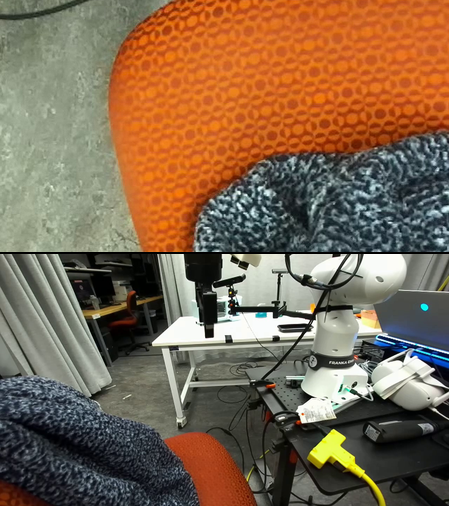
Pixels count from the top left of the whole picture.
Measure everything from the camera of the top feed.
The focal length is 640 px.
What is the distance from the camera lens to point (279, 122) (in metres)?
0.522

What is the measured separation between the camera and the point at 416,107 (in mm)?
492

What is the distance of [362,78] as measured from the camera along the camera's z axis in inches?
19.87

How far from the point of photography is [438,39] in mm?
489

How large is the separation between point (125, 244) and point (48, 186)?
0.211 meters

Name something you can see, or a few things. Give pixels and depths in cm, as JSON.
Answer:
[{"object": "orange chair", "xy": [371, 64], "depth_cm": 50.2}]

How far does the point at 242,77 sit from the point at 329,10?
86mm

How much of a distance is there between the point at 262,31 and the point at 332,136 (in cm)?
10.2

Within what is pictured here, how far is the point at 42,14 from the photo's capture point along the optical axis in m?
1.288

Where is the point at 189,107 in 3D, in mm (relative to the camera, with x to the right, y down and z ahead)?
(-30, -16, 547)

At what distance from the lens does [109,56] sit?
1.281 meters

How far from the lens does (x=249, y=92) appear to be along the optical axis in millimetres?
532

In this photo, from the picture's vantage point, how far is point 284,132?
521mm

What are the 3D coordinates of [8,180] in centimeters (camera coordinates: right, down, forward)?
(-48.2, 12.1, 139.0)

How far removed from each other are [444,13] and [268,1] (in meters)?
0.133
